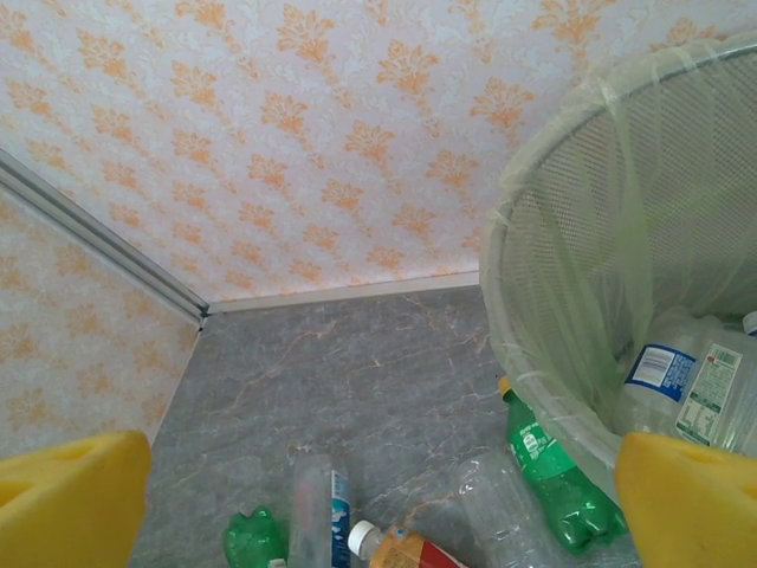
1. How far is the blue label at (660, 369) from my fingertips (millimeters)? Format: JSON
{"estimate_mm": 378}
